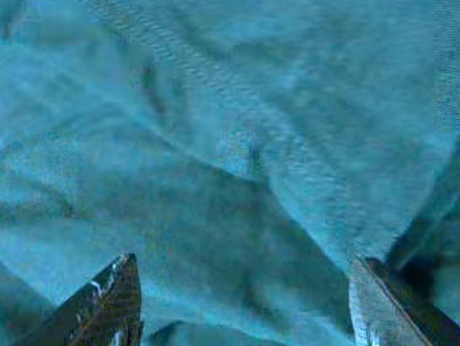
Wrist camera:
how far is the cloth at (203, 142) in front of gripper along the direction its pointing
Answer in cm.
8.1
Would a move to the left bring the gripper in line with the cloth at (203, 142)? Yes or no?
yes
